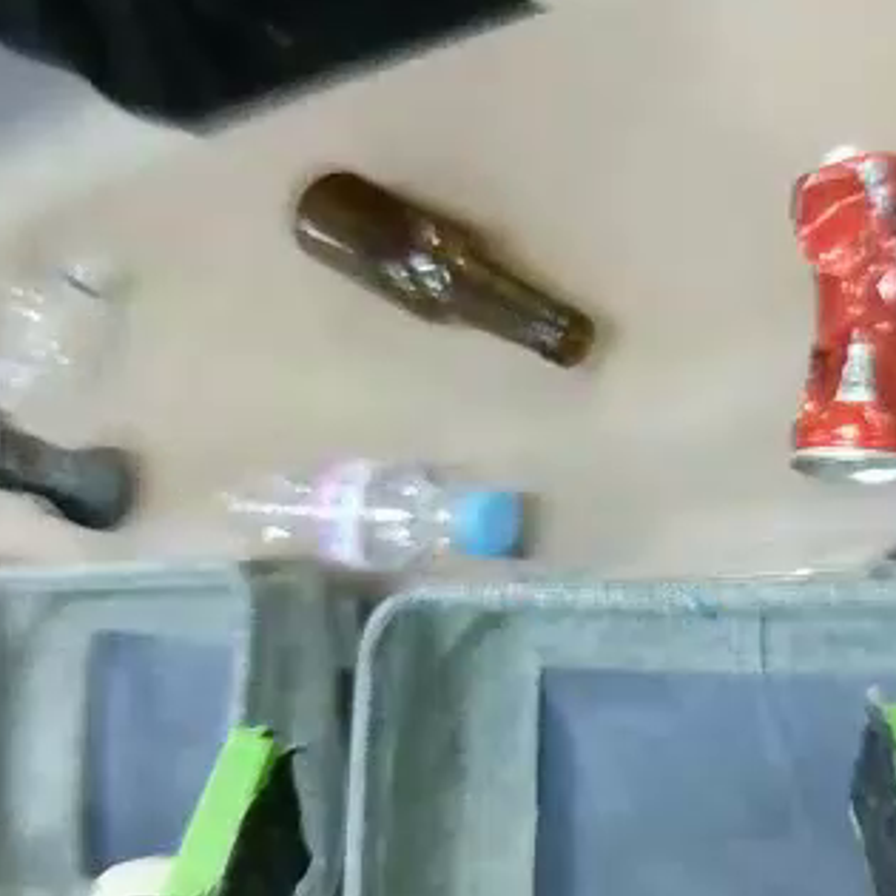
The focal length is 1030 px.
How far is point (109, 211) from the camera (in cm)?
73.1
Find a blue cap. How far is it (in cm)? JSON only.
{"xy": [484, 516], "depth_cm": 45.1}
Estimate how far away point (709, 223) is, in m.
0.459
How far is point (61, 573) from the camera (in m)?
0.532
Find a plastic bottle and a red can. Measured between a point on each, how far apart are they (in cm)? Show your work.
Plastic bottle: pixel (365, 516), depth ≈ 53.8 cm
Red can: pixel (866, 430), depth ≈ 35.7 cm
Gap in the image plane ≈ 21.4 cm
Depth gap = 53.8 - 35.7 = 18.1 cm
Total distance = √(gap in the image plane² + depth gap²) = √(21.4² + 18.1²) = 28.0 cm
